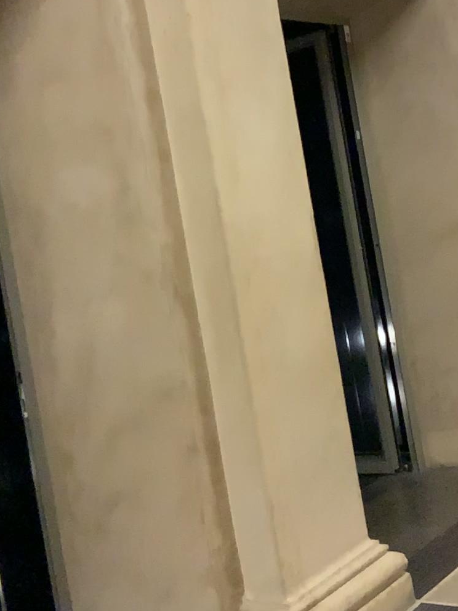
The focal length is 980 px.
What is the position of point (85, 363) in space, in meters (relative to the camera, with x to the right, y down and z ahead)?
(-0.49, 0.20, 3.46)

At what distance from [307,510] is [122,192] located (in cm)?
127

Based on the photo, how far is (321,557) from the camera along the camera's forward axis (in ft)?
11.6

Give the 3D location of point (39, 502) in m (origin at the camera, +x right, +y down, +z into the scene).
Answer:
(-0.67, 0.70, 3.61)

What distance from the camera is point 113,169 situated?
3.31 meters

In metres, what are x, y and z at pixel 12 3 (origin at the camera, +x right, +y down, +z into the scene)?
(-0.75, -1.05, 3.37)

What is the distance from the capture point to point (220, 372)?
328 centimetres

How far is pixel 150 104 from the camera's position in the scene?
3.25 metres

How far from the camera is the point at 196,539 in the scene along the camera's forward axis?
3380 millimetres

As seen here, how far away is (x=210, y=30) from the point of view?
328cm

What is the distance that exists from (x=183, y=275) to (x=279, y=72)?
86 cm

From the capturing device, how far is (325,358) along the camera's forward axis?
3.57m

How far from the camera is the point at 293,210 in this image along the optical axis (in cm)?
353

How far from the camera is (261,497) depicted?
130 inches
